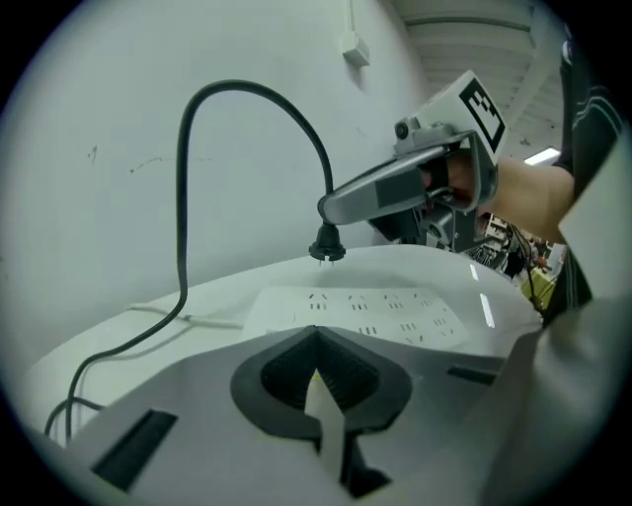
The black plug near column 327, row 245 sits 13.7 cm from the camera.
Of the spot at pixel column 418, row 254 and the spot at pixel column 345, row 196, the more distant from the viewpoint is the spot at pixel column 418, row 254.
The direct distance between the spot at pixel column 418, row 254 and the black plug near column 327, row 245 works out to 34.1 cm.
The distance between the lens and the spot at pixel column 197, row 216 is 18.3 cm.
